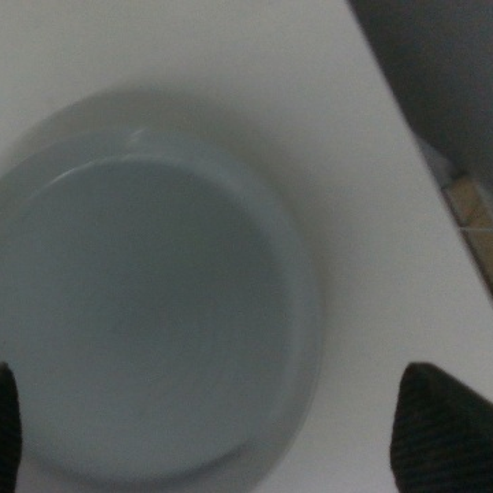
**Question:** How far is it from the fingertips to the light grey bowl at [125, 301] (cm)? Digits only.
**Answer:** 18.1

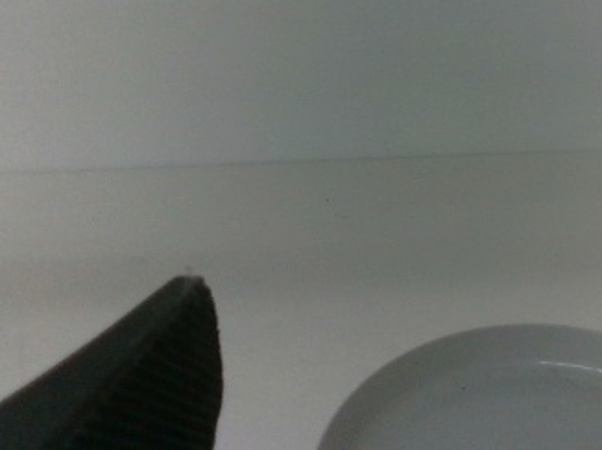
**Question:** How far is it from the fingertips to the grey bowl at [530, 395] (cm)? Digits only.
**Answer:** 29.4

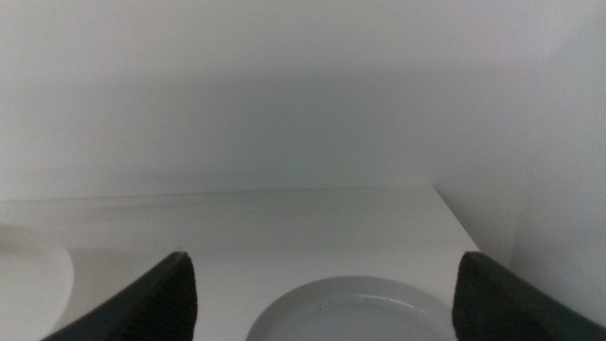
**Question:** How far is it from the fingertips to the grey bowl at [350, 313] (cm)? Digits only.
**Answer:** 29.3

